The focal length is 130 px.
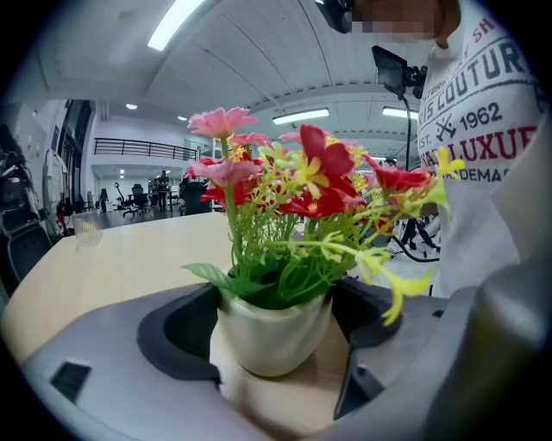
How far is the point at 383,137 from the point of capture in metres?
2.957

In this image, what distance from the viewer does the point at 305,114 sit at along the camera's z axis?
2.178 m

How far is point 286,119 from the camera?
7.936ft

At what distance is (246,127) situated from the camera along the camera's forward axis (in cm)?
323.4

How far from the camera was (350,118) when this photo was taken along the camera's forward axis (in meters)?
2.623

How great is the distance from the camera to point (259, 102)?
230.0cm

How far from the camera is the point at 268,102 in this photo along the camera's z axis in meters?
2.251

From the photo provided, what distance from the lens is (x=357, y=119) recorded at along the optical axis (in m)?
2.580
